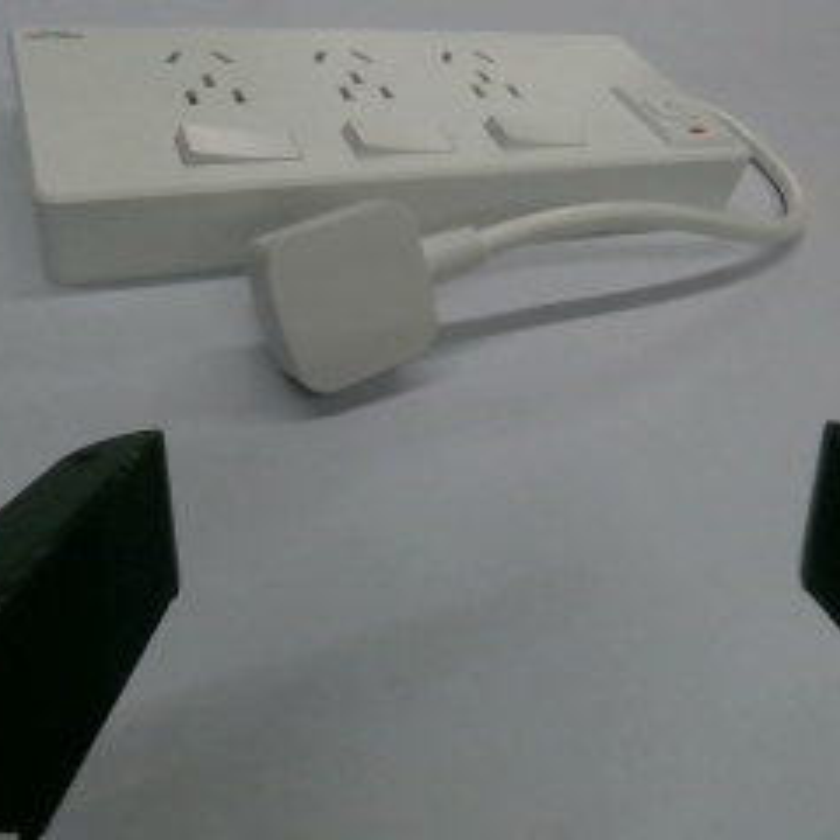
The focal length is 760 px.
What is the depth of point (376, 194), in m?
0.199
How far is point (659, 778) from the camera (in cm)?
13.1
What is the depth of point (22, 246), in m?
0.191
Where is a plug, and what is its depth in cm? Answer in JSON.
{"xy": [341, 271], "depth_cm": 16.1}
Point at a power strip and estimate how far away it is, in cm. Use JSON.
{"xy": [211, 131], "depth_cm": 19.1}
